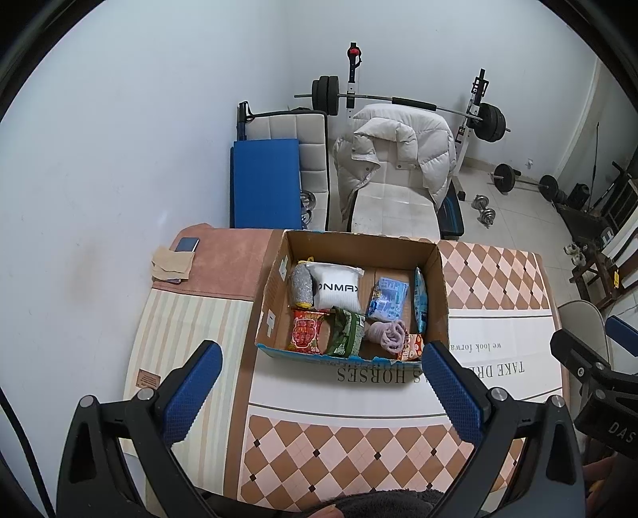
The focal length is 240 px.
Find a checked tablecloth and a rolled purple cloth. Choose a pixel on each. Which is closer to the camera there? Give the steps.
Checked tablecloth: pixel (499, 275), depth ≈ 56.4 cm
Rolled purple cloth: pixel (386, 334), depth ≈ 41.4 cm
Depths: 41.4 < 56.4
Closer to the camera: rolled purple cloth
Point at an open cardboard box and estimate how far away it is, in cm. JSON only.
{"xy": [441, 287], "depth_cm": 44.6}
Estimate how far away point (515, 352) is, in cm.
44.6
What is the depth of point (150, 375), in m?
0.453
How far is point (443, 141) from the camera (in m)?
0.932
